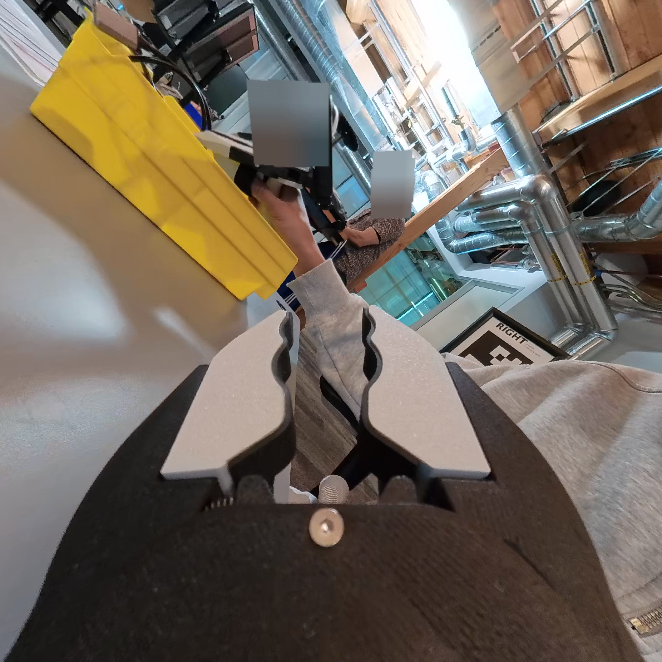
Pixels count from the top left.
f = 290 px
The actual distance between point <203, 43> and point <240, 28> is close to 160 millimeters.
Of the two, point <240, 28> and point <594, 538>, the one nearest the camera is point <594, 538>.
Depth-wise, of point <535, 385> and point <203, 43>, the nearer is point <535, 385>.
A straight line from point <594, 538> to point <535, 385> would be 163 millimeters long.
